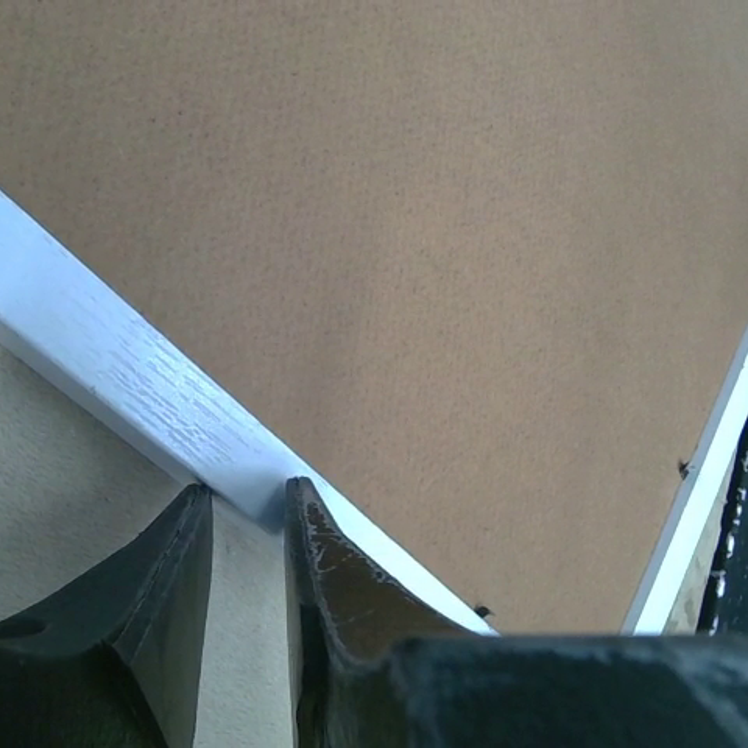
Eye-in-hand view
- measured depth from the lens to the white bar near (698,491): 28.1 centimeters
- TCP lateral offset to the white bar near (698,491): right by 18.3 centimeters
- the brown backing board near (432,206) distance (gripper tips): 10.0 centimeters
